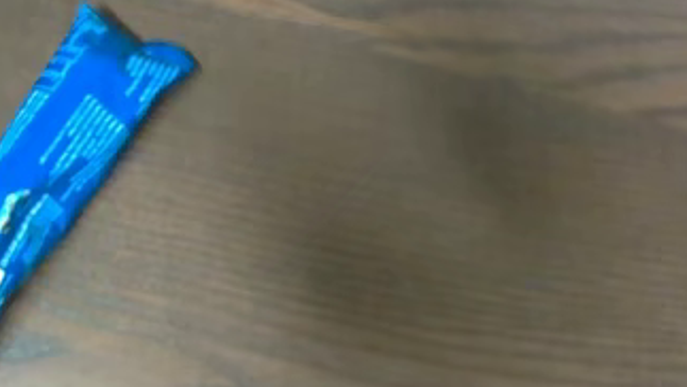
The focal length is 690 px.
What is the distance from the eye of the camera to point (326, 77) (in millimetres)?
353

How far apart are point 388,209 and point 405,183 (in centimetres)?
1.6

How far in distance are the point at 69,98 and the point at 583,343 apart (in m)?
0.258

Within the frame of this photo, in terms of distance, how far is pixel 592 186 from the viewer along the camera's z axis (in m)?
0.366

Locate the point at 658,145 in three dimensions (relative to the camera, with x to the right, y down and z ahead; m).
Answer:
(0.159, -0.023, 0.382)

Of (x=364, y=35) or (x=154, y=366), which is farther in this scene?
(x=364, y=35)

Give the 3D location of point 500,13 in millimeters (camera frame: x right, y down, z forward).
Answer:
(80, -93, 387)

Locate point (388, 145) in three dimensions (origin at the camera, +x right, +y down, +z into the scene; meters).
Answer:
(0.020, -0.023, 0.348)

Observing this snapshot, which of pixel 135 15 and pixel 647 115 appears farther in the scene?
pixel 647 115

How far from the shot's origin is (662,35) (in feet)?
1.329

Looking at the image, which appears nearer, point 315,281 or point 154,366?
point 154,366

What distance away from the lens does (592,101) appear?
38.2cm

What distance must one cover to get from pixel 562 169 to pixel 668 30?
10.7 cm

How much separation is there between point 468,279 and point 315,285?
0.074m

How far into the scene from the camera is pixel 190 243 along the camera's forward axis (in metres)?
0.311

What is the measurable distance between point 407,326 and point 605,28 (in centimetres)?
19.9

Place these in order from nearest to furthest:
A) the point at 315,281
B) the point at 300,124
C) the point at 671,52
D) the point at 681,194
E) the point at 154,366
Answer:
the point at 154,366
the point at 315,281
the point at 300,124
the point at 681,194
the point at 671,52

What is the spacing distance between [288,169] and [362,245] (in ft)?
0.167

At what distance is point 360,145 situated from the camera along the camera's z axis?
0.345m

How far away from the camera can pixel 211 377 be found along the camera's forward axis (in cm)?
29.4

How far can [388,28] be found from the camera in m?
0.370

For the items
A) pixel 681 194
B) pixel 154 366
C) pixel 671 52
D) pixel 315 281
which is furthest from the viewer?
pixel 671 52

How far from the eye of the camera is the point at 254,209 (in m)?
0.323
